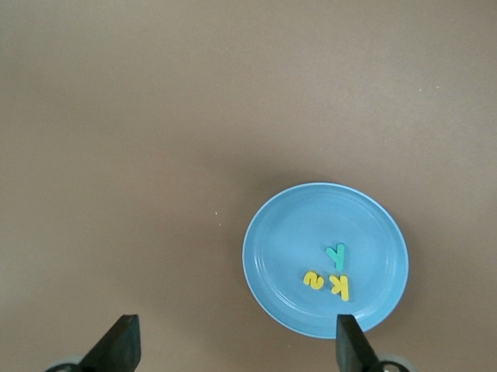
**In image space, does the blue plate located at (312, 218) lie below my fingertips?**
no

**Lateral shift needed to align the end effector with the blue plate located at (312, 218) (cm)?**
right 7

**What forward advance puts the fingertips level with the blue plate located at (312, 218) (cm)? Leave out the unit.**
25

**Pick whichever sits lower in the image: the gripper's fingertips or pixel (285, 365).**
pixel (285, 365)

